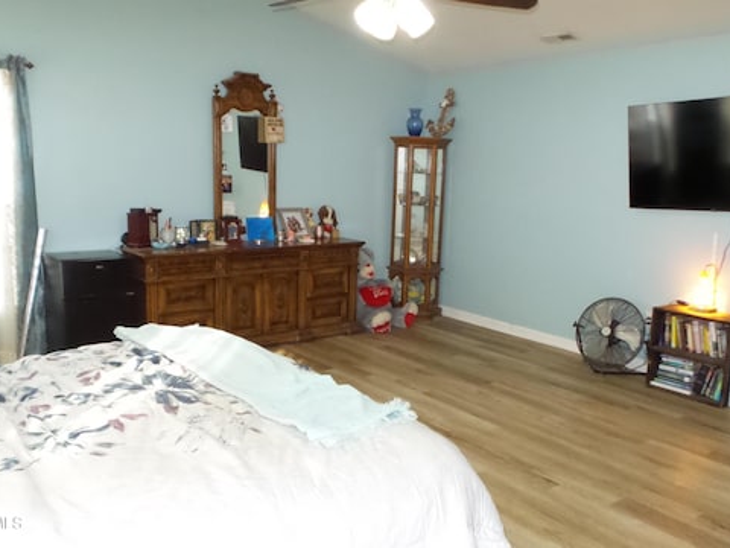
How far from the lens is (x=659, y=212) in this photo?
460 cm

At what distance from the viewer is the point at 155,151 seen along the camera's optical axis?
4.89 m

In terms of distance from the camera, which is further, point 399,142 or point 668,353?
point 399,142

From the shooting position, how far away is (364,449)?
1.86m

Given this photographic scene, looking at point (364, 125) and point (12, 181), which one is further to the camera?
point (364, 125)

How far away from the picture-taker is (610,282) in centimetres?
496

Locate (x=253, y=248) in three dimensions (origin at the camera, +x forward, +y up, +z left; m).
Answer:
(4.95, 0.19, 0.84)

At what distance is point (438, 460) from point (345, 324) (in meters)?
3.72

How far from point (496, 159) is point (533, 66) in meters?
0.82

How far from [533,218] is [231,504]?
438cm

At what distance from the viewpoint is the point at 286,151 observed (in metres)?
5.53

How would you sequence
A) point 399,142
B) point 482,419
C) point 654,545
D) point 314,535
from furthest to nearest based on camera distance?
1. point 399,142
2. point 482,419
3. point 654,545
4. point 314,535

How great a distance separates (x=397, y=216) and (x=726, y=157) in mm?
2851

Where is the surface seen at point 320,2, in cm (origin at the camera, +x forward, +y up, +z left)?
(492, 203, 33)

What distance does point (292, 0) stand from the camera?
3952 millimetres

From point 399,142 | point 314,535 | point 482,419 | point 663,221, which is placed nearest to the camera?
point 314,535

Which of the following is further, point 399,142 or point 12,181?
point 399,142

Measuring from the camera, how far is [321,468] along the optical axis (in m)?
1.75

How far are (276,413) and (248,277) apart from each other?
119 inches

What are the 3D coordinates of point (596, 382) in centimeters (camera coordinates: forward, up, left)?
(445, -74, -159)

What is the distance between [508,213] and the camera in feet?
18.6

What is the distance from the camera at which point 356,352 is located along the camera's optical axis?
5042 mm

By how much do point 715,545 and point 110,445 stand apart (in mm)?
2249
